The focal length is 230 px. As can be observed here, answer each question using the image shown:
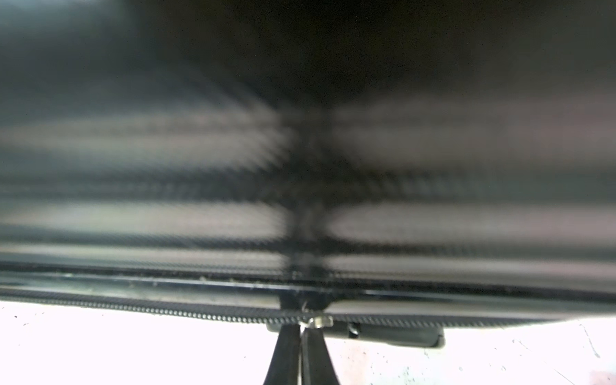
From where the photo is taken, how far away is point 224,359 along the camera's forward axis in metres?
0.172

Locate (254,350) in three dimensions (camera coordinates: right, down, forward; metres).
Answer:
(-0.041, 0.109, 0.174)

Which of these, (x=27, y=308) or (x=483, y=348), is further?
(x=27, y=308)

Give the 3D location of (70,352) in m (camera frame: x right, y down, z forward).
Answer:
(-0.196, 0.123, 0.183)

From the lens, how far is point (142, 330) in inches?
7.34

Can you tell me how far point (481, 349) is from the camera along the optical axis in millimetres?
164

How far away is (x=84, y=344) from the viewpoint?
7.28 inches

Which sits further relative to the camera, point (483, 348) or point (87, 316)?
point (87, 316)

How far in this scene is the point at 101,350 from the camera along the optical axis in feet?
0.596

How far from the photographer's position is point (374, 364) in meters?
0.164

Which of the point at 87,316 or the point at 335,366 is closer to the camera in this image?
the point at 335,366

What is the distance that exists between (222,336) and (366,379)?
4.25 inches

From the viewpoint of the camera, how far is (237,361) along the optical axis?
17.1cm

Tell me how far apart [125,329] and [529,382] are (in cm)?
29.1

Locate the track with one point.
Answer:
(183, 313)

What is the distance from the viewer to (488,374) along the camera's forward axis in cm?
15.8

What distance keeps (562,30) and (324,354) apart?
9.3 centimetres

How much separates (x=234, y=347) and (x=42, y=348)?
169 millimetres
